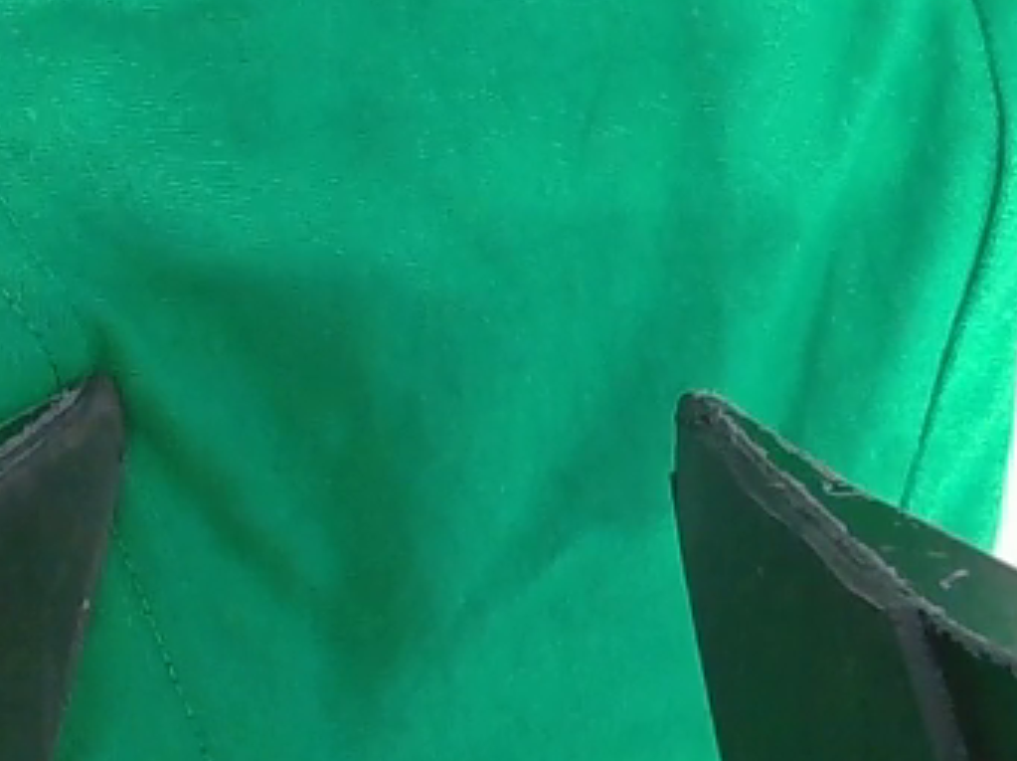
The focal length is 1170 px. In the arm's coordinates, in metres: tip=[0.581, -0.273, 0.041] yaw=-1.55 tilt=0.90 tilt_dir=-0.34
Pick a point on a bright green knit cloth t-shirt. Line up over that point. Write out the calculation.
Bright green knit cloth t-shirt: at (430, 52)
Going straight down, the gripper lands at: (366, 404)
Error right in the picture ≈ 0.008 m
Error up in the picture ≈ 0.047 m
Picture right, in the arm's axes = (cos(yaw), sin(yaw)) = (cos(-1.55), sin(-1.55)) = (0.021, -1.000)
Picture up, in the arm's axes = (-sin(yaw), cos(yaw)) = (1.000, 0.021)
Move = error right · picture right + error up · picture up = 0.008 · (0.021, -1.000) + 0.047 · (1.000, 0.021) = (0.047, -0.007) m
Goal = tip + move = (0.581, -0.273) + (0.047, -0.007) = (0.628, -0.280) m
Length of the move = √(0.047² + (-0.007)²) = 0.048 m
Lined up to begin with (within 0.02 m)? 0.048 ≥ 0.02, so no
